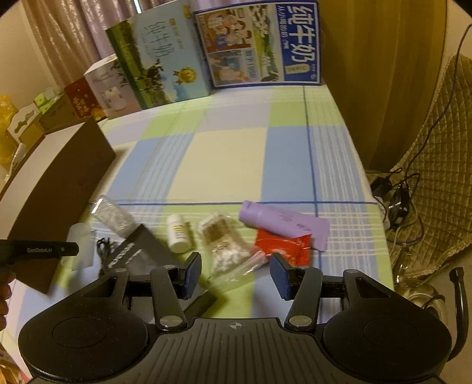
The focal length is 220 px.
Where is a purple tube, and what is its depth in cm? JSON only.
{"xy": [286, 223], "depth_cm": 25.1}
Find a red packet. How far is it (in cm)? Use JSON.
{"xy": [295, 250], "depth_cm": 22.4}
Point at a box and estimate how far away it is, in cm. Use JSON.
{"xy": [156, 47], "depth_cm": 39.3}
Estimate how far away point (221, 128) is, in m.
0.416
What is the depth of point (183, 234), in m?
0.266
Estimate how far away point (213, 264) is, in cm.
24.1
